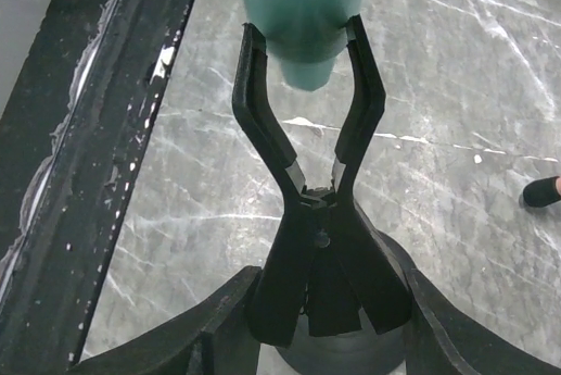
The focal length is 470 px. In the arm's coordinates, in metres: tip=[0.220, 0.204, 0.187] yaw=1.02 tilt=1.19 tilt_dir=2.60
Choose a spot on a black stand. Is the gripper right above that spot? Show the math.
Black stand: at (327, 311)
Going straight down, the gripper lands at: (332, 282)
Error right in the picture ≈ 0.000 m
Error up in the picture ≈ -0.013 m
Picture right, in the arm's axes = (cos(yaw), sin(yaw)) = (cos(1.02), sin(1.02)) = (0.523, 0.852)
Picture up, in the arm's axes = (-sin(yaw), cos(yaw)) = (-0.852, 0.523)
Move = error right * picture right + error up * picture up = 0.000 * (0.523, 0.852) + (-0.013) * (-0.852, 0.523) = (0.011, -0.007) m
New position = tip + move = (0.220, 0.204) + (0.011, -0.007) = (0.231, 0.197) m
Distance to move = sqrt(0.011^2 + (-0.007)^2) = 0.013 m
Lined up (within 0.02 m)? 0.013 < 0.02, so yes
